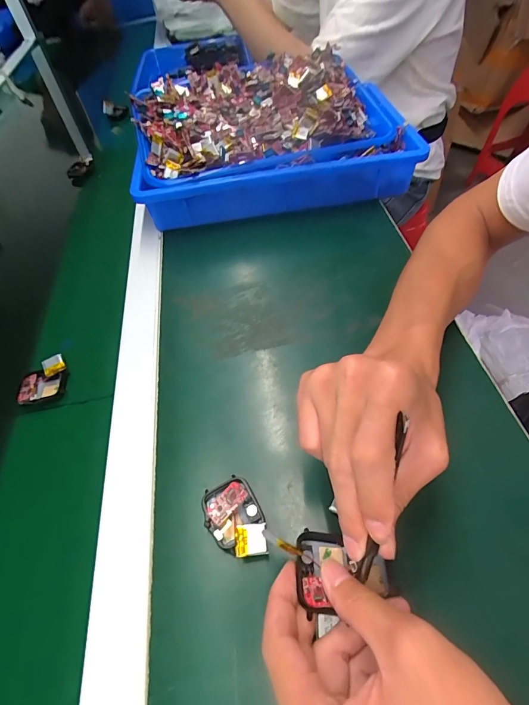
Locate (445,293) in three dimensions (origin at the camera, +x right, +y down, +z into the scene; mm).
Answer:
(157, -51, 318)

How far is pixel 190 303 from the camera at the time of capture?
41.1 centimetres

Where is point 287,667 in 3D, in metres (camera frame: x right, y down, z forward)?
(0.010, 0.142, 0.166)

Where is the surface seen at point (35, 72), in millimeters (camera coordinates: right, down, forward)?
(-763, -932, 1227)

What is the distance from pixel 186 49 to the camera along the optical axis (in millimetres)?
899

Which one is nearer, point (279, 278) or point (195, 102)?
point (279, 278)

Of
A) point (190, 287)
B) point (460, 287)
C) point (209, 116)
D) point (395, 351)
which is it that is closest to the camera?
point (395, 351)

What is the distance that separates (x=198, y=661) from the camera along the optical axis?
0.749 feet

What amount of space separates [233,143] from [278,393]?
0.332 metres

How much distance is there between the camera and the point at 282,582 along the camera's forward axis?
0.210 m

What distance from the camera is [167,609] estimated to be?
0.809ft

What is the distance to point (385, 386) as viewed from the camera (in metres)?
0.193

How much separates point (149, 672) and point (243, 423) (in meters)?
0.171

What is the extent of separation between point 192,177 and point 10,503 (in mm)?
391

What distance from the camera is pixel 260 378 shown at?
346mm

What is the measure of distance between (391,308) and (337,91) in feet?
1.206

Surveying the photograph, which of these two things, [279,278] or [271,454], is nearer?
[271,454]

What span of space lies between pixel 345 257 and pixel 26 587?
45.5cm

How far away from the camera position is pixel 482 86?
4.895 feet

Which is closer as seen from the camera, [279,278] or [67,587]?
[67,587]

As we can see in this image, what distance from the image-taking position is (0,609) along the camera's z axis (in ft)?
1.026

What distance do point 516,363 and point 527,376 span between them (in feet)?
0.120

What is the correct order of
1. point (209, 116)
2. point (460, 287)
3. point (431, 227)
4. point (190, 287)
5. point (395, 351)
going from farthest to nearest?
point (209, 116), point (190, 287), point (431, 227), point (460, 287), point (395, 351)
